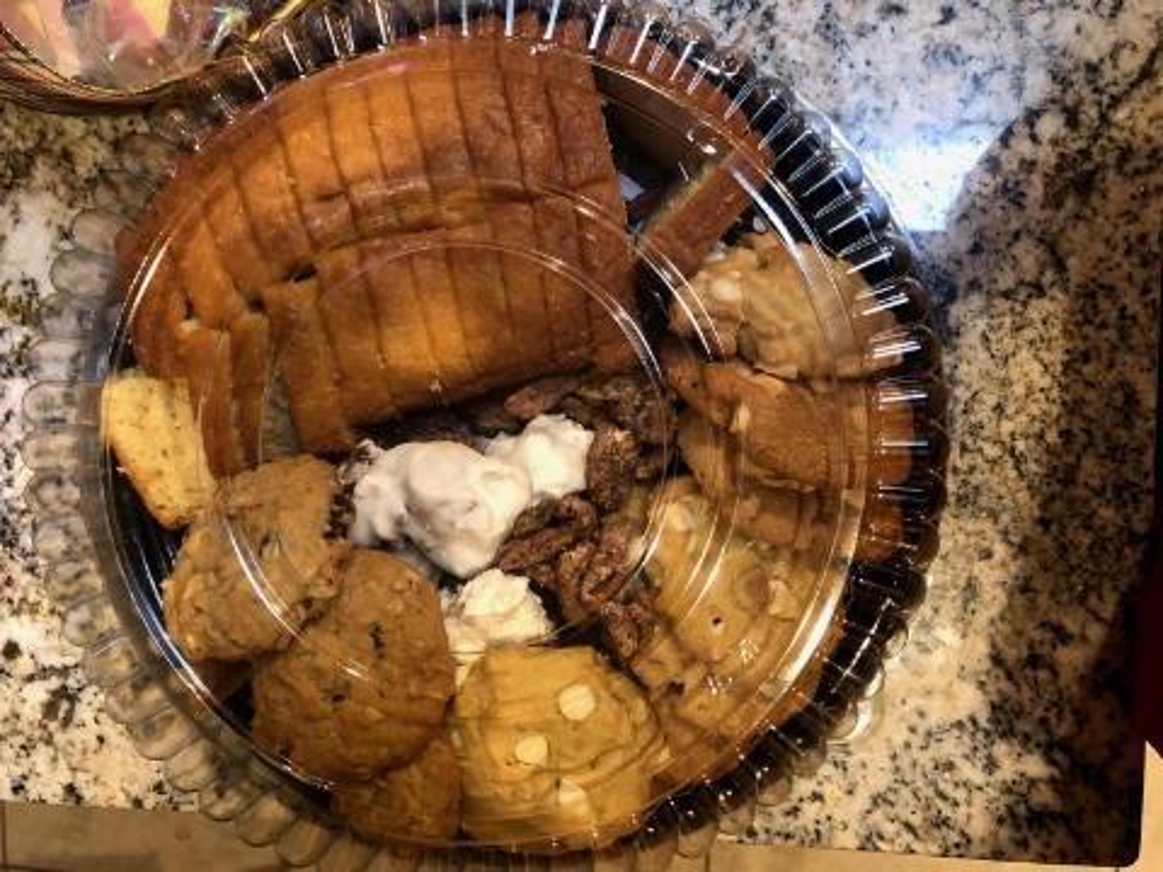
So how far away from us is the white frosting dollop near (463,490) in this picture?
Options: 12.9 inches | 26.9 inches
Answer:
26.9 inches
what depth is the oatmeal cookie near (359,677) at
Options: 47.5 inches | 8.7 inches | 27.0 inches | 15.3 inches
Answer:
27.0 inches
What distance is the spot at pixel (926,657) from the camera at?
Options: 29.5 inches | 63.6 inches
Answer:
29.5 inches
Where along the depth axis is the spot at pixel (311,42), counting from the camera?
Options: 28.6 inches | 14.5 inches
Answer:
28.6 inches
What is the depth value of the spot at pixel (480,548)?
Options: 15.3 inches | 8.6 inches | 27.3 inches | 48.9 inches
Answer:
27.3 inches
